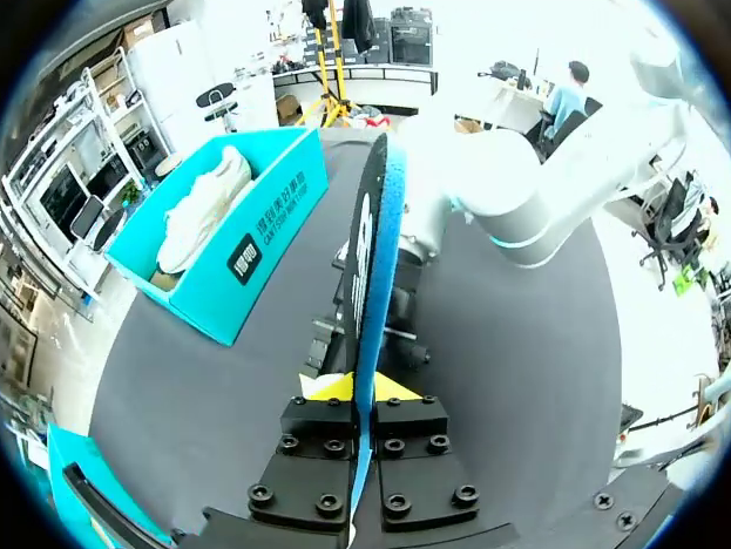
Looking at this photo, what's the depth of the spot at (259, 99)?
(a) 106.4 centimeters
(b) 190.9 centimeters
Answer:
b
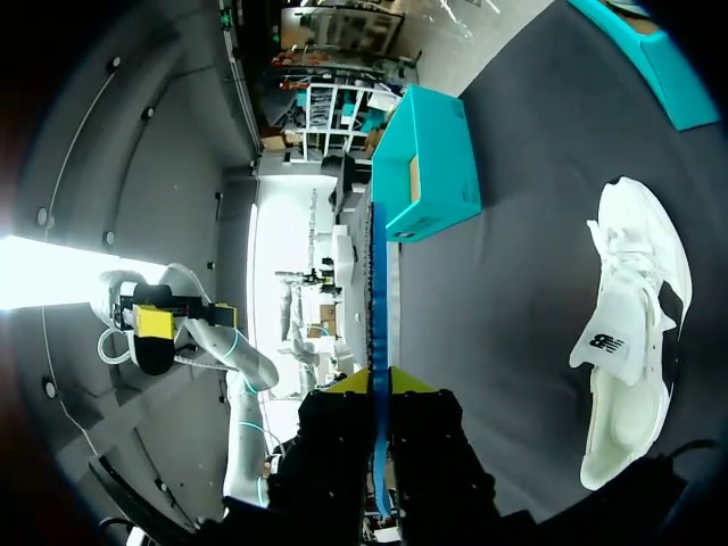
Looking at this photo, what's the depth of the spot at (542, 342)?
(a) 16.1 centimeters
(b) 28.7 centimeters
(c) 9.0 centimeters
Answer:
b
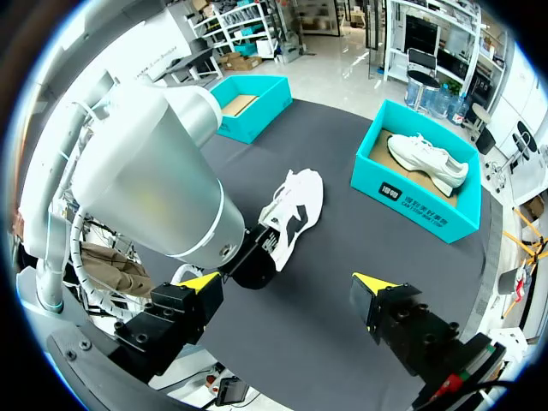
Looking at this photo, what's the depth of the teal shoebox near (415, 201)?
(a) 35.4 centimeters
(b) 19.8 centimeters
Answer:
a
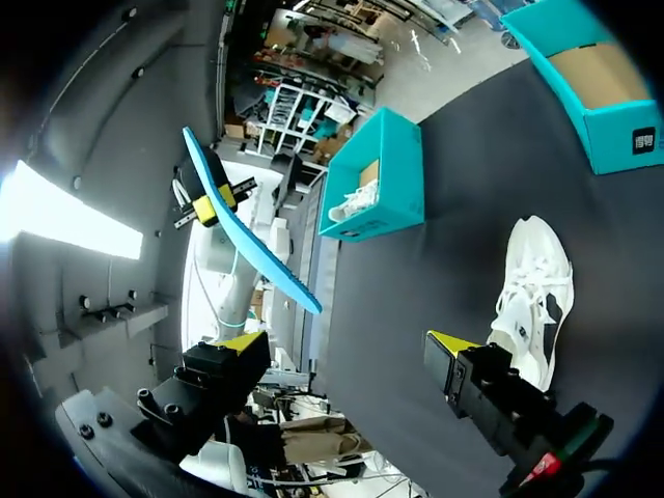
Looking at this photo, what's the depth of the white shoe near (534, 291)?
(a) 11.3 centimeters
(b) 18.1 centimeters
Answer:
b
